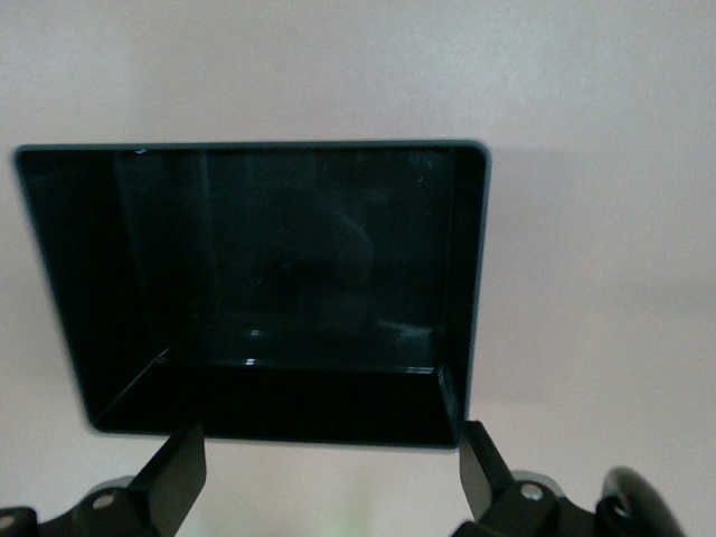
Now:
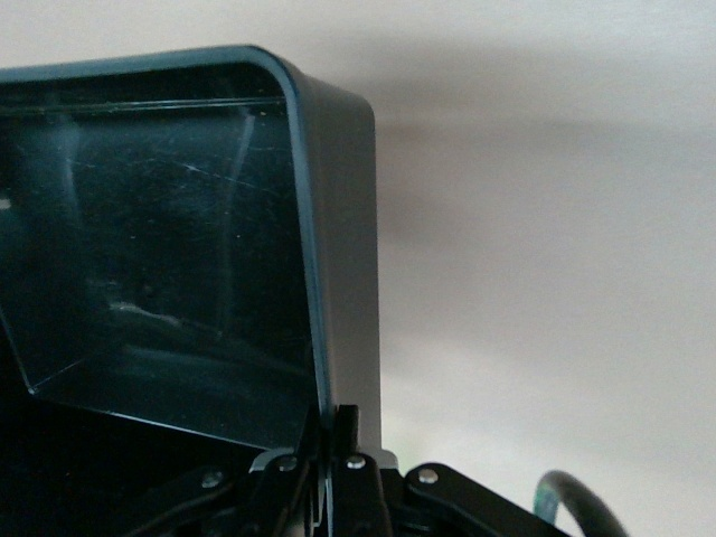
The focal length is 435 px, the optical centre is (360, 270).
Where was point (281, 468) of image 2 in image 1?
on the gripper
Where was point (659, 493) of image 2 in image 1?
[556, 466]
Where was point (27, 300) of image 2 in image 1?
out of view
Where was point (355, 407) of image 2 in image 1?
on the gripper
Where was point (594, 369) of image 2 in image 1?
[484, 377]
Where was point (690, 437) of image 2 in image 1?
[562, 412]
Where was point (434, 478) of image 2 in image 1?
on the gripper
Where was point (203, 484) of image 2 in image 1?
on the gripper
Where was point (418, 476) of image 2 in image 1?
on the gripper
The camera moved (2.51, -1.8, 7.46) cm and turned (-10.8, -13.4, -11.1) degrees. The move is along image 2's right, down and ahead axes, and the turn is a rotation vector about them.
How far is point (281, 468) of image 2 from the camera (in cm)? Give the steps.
Same point in image 1: it moves with the camera, so can't triangulate
Estimated depth ≈ 11.5 cm
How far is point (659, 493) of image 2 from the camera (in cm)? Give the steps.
Same point in image 1: (556, 466)
Lens distortion: small
Corrected for the turn = (556, 466) rotated by (10.8, 13.4, 11.1) degrees = (634, 438)
Shift in y = 438 − 493 = -55 px
Pixels from centre = 438 − 270 = 168 px
Depth = (focal length × move down − pixels from centre × move ahead) / shift = (435 × (-1.8) − 168 × 7.46) / (-55) = (-783 − 1253.28) / (-55) = -2036.28 / (-55) = 37.0 cm
